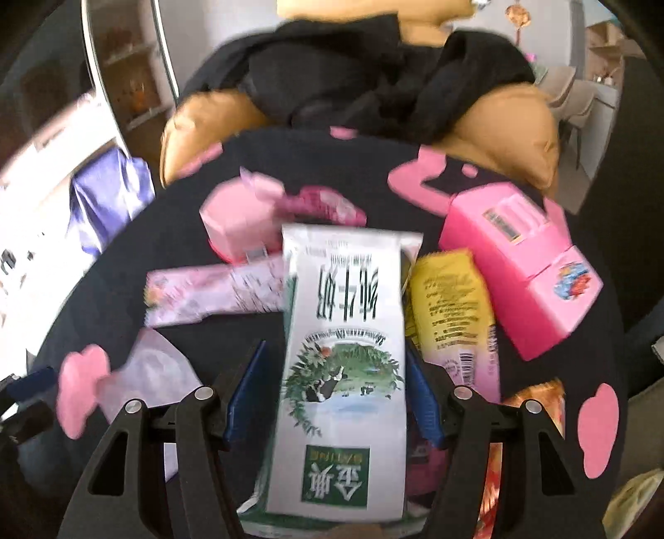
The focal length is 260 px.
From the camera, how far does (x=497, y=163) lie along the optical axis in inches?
11.03

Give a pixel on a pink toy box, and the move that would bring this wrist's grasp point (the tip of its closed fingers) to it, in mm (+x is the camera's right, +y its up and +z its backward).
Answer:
[523, 265], offset (101, 44, 20)

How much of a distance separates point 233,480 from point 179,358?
0.077m

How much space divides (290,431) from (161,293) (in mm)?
130

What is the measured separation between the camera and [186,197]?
0.230 m

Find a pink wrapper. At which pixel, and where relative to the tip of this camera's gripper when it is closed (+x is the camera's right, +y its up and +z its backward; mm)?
(216, 294), offset (-73, 27, -17)

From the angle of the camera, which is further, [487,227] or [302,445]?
[487,227]

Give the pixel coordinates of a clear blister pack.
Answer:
[150,373]

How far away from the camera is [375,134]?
0.287m

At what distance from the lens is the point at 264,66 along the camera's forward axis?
30.4cm

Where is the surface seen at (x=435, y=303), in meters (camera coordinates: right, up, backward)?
(0.052, -0.012, -0.123)

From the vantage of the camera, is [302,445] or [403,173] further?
[403,173]

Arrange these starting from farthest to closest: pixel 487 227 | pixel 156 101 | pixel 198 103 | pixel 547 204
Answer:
pixel 156 101, pixel 198 103, pixel 547 204, pixel 487 227

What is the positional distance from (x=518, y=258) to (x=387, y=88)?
0.360 metres

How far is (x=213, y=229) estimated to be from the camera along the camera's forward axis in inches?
6.08

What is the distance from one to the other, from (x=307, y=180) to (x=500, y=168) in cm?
27.1

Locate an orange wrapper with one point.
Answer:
(540,398)

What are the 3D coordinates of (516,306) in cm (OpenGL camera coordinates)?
(10.5, -1.6, -11.8)

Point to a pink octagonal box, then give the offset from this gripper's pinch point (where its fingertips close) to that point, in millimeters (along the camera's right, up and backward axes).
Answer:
(241, 220), offset (-59, 74, -24)

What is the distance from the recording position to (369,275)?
12.4 centimetres

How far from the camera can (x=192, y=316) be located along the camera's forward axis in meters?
0.144

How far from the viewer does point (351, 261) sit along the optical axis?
13.0cm

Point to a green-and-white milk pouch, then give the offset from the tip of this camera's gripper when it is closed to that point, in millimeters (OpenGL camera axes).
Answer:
[345,299], offset (5, 27, 11)
